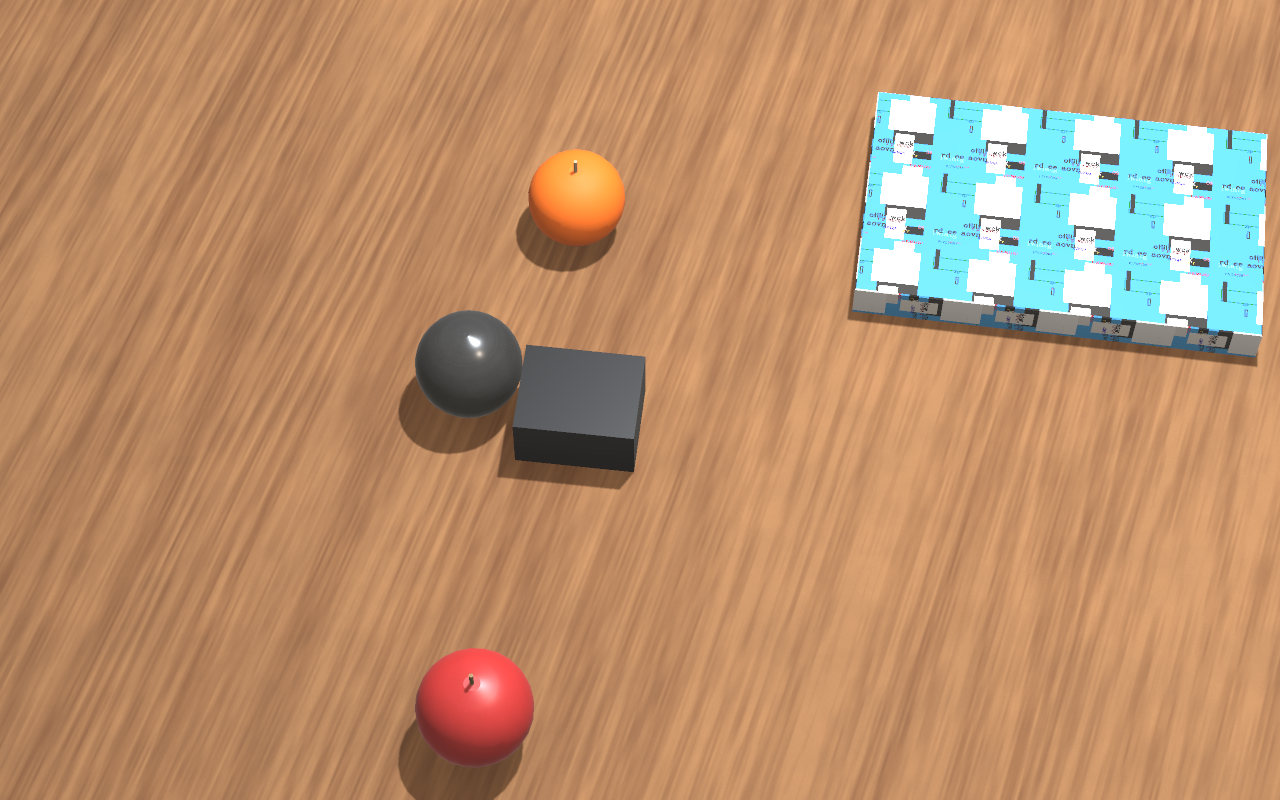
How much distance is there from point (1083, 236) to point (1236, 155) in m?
0.12

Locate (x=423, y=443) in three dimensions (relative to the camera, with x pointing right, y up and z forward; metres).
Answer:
(-0.135, -0.027, 1.734)

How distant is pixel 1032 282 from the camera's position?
1.77 m

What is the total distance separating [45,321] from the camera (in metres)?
1.78

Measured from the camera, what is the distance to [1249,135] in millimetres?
1828

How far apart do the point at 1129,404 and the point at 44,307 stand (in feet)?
2.28

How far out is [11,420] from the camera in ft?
5.72

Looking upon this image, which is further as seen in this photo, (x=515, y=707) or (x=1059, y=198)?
(x=1059, y=198)

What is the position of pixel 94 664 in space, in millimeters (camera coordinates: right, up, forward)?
(-324, -157, 1653)

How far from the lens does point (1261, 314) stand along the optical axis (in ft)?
5.75

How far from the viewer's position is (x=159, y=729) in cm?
163.1

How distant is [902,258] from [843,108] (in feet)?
0.48

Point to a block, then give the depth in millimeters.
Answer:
[579,408], 1701 millimeters

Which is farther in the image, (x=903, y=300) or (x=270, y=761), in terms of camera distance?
(x=903, y=300)

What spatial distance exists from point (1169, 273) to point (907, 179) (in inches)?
7.04

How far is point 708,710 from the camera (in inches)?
64.46

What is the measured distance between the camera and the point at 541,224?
1.79m

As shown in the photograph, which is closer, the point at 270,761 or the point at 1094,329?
the point at 270,761
